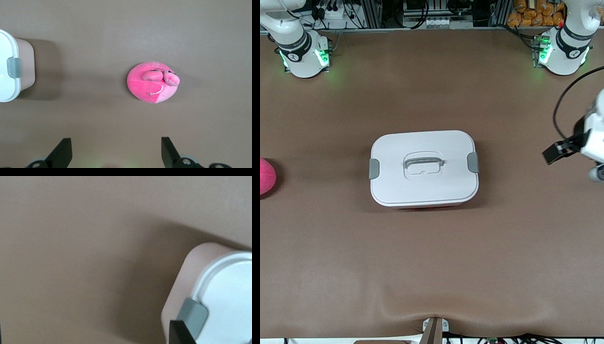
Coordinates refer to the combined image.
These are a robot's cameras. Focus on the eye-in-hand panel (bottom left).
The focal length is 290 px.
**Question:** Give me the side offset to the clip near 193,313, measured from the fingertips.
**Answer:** right 0.133 meters

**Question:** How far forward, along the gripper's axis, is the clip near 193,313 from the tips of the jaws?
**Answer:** approx. 0.223 meters

